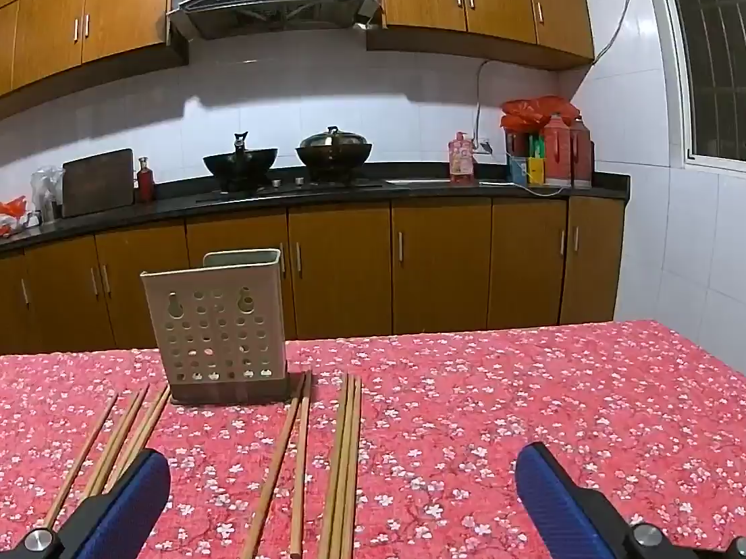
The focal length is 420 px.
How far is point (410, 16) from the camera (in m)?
1.409
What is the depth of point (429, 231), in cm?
155.9
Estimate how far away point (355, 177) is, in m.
1.899
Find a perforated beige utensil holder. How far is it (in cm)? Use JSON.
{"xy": [218, 316], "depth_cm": 38.7}
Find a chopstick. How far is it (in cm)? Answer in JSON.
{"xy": [297, 395], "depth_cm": 42.5}
